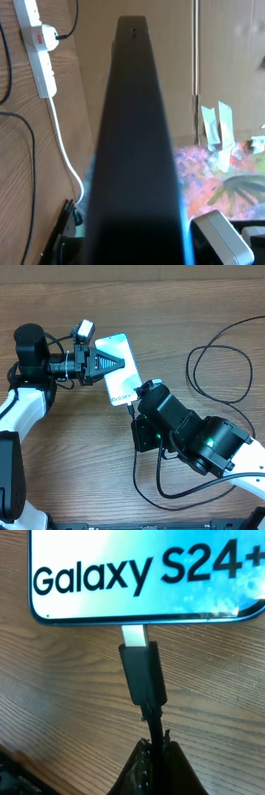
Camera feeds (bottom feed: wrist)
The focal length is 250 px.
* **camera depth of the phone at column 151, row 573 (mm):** 65
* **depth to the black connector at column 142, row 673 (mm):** 81
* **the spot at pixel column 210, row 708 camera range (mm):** 268
